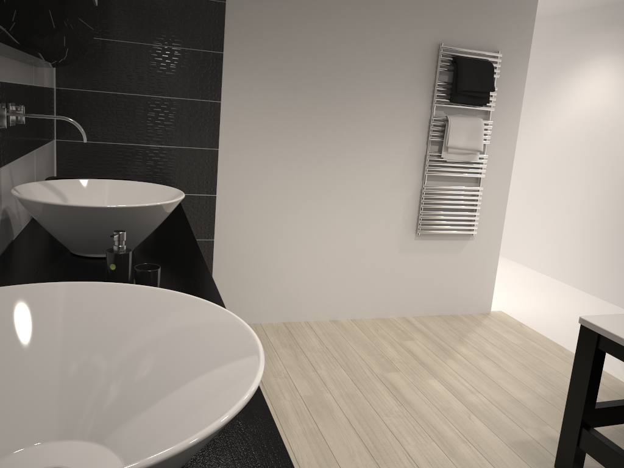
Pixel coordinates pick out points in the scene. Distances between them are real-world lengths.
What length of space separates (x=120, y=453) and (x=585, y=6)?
540cm

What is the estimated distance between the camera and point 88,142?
119 inches

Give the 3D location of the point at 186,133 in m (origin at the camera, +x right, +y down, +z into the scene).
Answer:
(-0.74, -0.49, 3.17)

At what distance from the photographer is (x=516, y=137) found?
387 centimetres

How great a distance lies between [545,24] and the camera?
544cm

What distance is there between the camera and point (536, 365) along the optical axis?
327cm

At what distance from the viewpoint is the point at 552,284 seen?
5.05m

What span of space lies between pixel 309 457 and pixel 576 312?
9.81 feet

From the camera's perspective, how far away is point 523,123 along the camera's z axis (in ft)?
18.8

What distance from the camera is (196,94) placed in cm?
314

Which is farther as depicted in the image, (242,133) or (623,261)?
(623,261)

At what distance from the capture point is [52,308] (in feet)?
3.00

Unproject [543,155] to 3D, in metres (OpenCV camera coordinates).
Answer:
(2.33, -0.61, 5.43)

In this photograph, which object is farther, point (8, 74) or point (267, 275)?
point (267, 275)

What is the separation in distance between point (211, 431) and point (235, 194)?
283 cm

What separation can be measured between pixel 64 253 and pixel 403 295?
2.54 m

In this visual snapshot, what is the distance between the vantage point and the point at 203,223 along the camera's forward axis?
3.31m

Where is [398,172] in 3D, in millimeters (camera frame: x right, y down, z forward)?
(582, -293, 3643)

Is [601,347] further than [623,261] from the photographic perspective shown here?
No

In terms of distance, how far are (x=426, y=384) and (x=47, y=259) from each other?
6.68 feet

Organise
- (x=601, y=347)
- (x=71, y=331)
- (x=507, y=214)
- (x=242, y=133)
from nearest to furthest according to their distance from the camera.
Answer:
(x=71, y=331) → (x=601, y=347) → (x=242, y=133) → (x=507, y=214)

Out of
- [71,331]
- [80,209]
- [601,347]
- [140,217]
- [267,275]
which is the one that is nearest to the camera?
[71,331]

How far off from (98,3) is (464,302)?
122 inches
